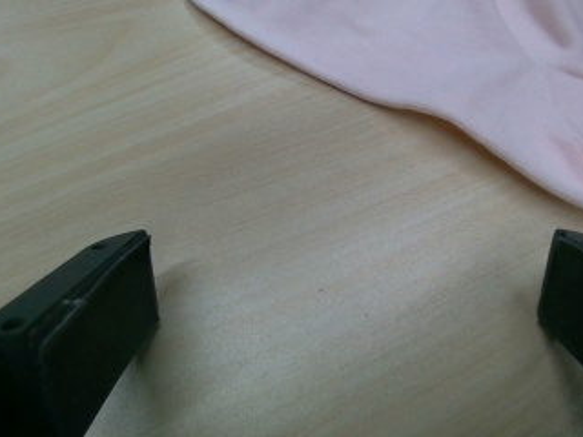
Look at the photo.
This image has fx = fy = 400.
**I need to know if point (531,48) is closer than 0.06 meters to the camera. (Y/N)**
N

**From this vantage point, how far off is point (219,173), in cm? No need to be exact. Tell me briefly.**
The distance between the lens and point (219,173) is 12 centimeters.

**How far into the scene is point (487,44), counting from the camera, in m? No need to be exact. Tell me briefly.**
Point (487,44) is at a depth of 0.14 meters.

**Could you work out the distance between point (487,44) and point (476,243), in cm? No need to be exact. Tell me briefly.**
The segment joining point (487,44) and point (476,243) has a length of 8 centimeters.

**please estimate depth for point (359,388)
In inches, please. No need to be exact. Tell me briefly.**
From the viewpoint of this photo, point (359,388) is 3 inches away.

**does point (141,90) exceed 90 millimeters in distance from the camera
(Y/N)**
Y

